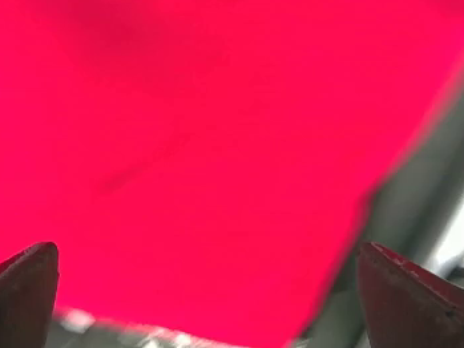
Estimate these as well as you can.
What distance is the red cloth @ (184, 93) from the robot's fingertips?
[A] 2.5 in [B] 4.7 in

B

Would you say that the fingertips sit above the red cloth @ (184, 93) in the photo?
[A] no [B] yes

A

